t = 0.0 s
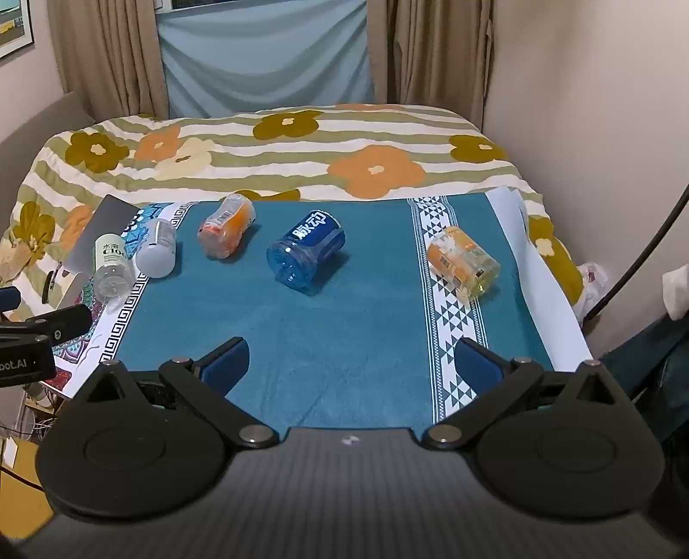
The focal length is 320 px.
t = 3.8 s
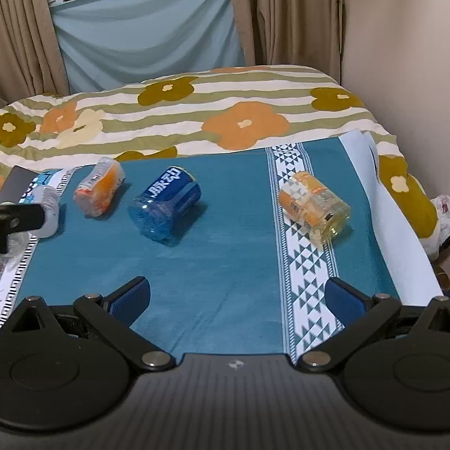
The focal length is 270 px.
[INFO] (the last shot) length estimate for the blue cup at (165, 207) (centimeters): 10.5
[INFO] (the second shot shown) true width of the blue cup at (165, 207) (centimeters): 5.9
